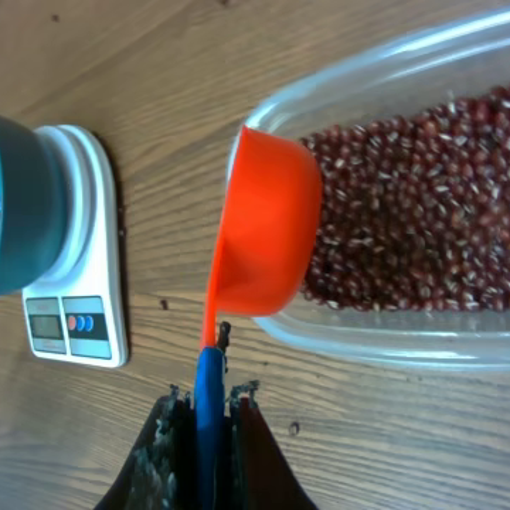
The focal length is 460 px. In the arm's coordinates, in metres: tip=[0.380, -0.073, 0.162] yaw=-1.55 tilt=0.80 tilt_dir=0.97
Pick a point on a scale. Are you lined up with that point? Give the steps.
Scale: pixel (72, 299)
Spot straight below the gripper: (394, 348)
Error right in the image: about -0.311 m
Error up in the image: about -0.008 m (measured in the arm's xy plane; from this camera angle, the point appears above the landing spot)
Image right, in the arm's axes = (cos(yaw), sin(yaw)) = (cos(-1.55), sin(-1.55)) = (0.021, -1.000)
Image up, in the arm's axes = (-sin(yaw), cos(yaw)) = (1.000, 0.021)
Move = error right * image right + error up * image up = -0.311 * (0.021, -1.000) + (-0.008) * (1.000, 0.021) = (-0.015, 0.311) m
Goal = tip + move = (0.380, -0.073) + (-0.015, 0.311) = (0.365, 0.238) m
Length of the move = sqrt((-0.015)^2 + 0.311^2) = 0.311 m
Lined up (within 0.02 m)? 0.311 >= 0.02, so no
